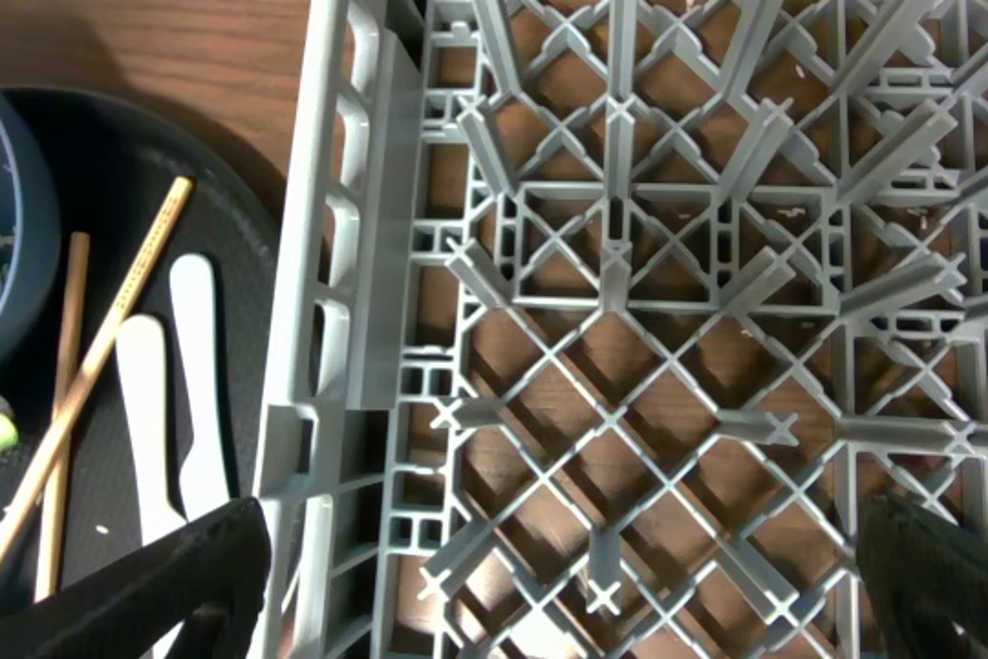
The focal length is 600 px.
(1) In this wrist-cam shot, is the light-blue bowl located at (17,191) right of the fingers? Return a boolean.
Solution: false
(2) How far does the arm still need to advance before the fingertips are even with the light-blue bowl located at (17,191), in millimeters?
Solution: Roughly 186mm ahead of the tips.
